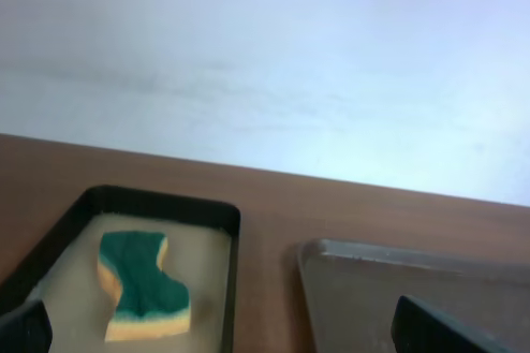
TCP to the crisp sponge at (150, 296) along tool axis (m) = 0.15
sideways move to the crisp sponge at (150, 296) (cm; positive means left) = 6
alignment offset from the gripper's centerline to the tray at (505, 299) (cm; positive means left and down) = [-32, 21]
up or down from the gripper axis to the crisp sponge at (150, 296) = down
